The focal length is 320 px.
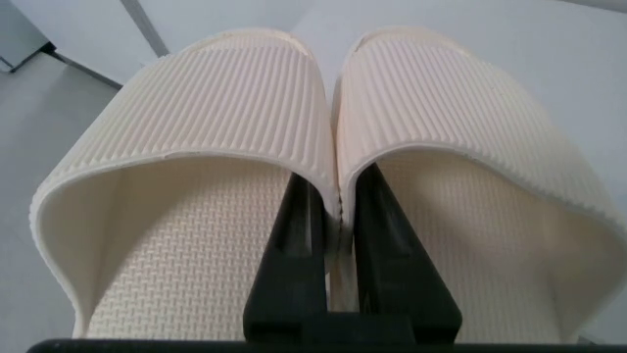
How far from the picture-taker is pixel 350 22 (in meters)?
0.402

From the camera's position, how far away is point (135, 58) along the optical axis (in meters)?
0.874
